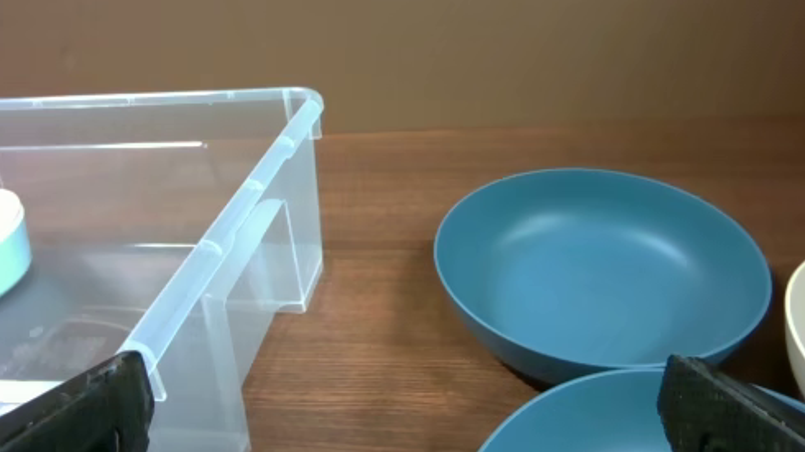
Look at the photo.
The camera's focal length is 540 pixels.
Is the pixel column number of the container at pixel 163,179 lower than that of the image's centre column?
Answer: yes
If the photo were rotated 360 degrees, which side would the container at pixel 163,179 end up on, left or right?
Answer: left
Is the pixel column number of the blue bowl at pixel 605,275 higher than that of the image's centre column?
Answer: yes
